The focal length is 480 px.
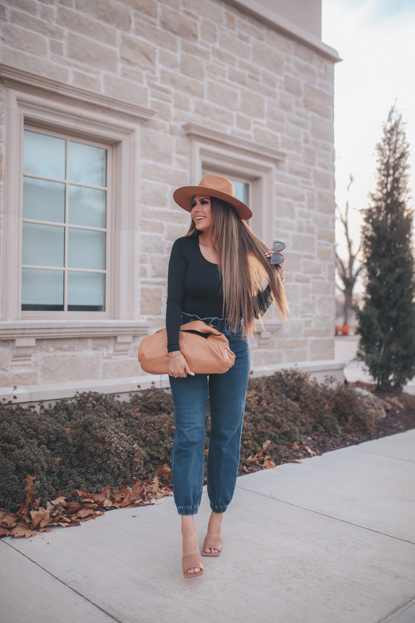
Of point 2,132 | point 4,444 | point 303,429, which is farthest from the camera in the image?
point 303,429

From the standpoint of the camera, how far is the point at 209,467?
101 inches

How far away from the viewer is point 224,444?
8.20 feet

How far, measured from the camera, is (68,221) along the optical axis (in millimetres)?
4672

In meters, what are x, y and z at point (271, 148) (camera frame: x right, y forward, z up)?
(0.83, 6.16, 2.10)

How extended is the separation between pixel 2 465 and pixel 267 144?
5028 mm

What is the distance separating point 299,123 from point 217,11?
1822 mm

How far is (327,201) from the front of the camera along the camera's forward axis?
7059mm

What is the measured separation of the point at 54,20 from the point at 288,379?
4.44m

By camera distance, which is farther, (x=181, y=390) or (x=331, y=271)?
(x=331, y=271)

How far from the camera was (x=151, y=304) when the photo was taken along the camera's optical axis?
507cm

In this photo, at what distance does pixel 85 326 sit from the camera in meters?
4.45

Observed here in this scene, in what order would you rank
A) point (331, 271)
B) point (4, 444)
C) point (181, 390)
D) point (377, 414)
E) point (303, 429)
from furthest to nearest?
point (331, 271) → point (377, 414) → point (303, 429) → point (4, 444) → point (181, 390)

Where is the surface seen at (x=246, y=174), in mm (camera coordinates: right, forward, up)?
(503, 6105, 1758)

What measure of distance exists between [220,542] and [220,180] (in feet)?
6.32

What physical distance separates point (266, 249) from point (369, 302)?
4.95 meters

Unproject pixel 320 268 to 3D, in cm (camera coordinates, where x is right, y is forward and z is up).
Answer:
(163, 690, 62)

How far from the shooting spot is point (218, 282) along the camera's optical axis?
2484 millimetres

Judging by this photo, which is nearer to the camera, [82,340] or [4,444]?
[4,444]

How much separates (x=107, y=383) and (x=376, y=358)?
13.7ft

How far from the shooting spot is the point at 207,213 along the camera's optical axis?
259 centimetres

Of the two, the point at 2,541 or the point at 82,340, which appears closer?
the point at 2,541

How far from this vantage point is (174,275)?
2.45m
